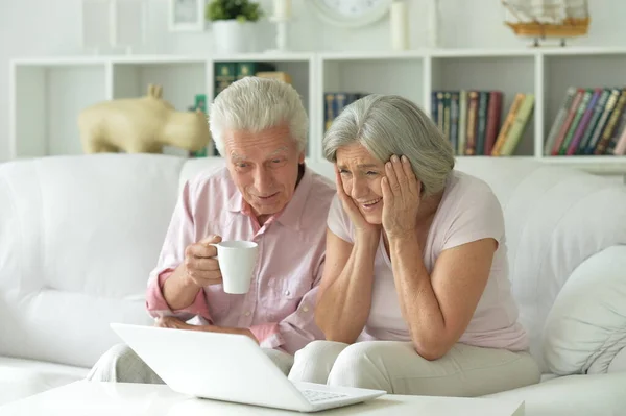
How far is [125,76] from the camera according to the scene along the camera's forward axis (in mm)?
3920

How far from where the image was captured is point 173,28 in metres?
3.91

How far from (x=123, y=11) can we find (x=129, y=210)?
1.47 meters

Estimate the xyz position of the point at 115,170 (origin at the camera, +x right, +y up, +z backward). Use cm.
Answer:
(-55, 10, -269)

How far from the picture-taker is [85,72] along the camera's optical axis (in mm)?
4074

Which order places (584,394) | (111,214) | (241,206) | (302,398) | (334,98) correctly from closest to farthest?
(302,398) → (584,394) → (241,206) → (111,214) → (334,98)

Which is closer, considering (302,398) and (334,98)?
(302,398)

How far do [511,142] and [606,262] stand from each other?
1.43 metres

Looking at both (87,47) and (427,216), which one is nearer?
(427,216)

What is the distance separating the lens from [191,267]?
1.92 metres

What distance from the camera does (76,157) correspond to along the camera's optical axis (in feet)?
9.14

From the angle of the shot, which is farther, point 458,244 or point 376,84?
point 376,84

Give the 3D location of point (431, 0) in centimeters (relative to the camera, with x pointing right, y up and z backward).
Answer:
(44, 76, -356)

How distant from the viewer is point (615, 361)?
1.97 metres

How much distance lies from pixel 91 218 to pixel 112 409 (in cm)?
123

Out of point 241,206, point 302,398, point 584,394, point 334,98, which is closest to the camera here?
point 302,398

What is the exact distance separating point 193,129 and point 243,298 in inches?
39.8

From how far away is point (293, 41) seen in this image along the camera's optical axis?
12.6ft

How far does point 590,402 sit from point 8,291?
1644mm

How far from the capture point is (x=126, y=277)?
260 cm

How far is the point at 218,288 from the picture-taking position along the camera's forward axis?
7.16 ft

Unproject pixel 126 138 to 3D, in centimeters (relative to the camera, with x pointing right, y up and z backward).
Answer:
(-60, 23, -312)

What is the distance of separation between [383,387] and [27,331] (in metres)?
1.27
